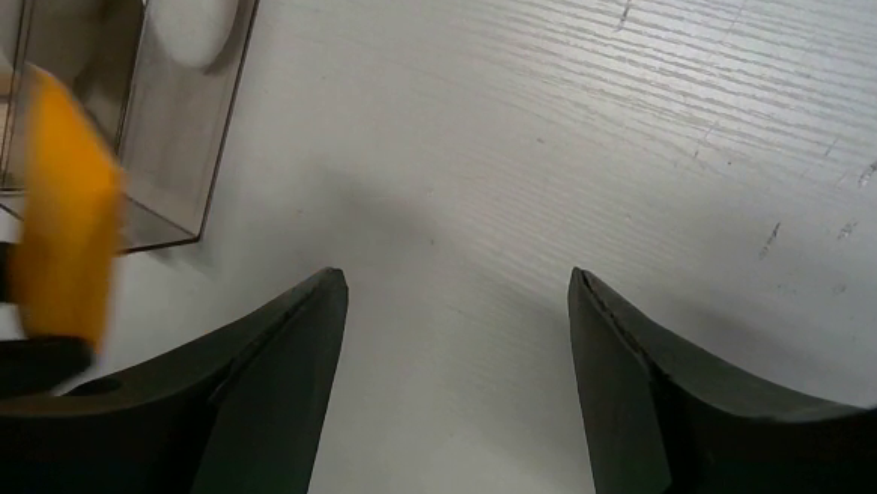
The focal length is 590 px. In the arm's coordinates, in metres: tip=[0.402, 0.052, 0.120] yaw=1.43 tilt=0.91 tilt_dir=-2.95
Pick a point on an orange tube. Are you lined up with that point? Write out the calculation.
Orange tube: pixel (60, 225)
Going straight down, the gripper lands at: (565, 248)
Error right in the image ~ -0.108 m
Error up in the image ~ 0.014 m
Image right, in the arm's axes = (cos(yaw), sin(yaw)) = (cos(1.43), sin(1.43)) = (0.140, 0.990)
Image up, in the arm's axes = (-sin(yaw), cos(yaw)) = (-0.990, 0.140)
Move = error right * image right + error up * image up = -0.108 * (0.140, 0.990) + 0.014 * (-0.990, 0.140) = (-0.029, -0.105) m
Goal = tip + move = (0.402, 0.052) + (-0.029, -0.105) = (0.373, -0.053) m
Distance to move = sqrt((-0.029)**2 + (-0.105)**2) = 0.109 m
Lined up (within 0.02 m)? 0.109 >= 0.02, so no
